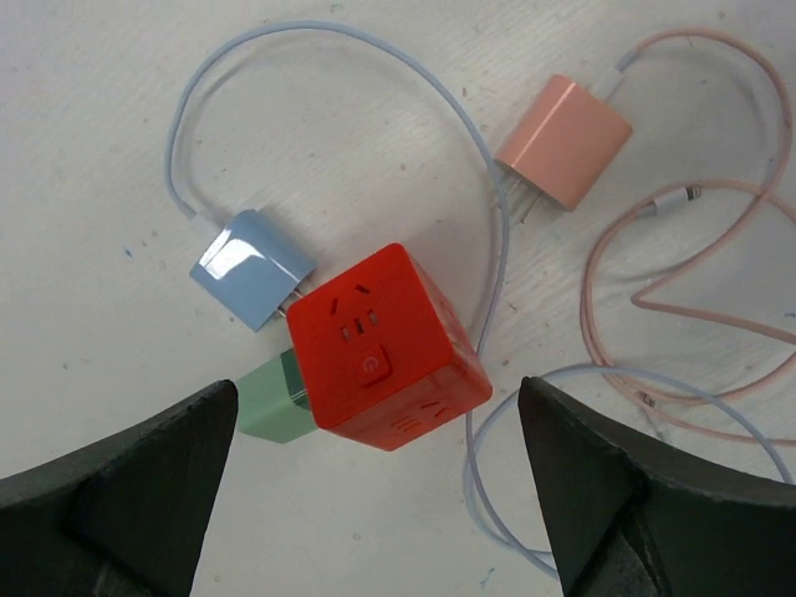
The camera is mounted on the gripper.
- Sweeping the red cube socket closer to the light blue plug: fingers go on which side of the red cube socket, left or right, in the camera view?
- Right.
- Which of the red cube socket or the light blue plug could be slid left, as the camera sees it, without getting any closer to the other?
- The light blue plug.
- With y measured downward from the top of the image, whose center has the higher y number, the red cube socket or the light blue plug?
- The red cube socket.
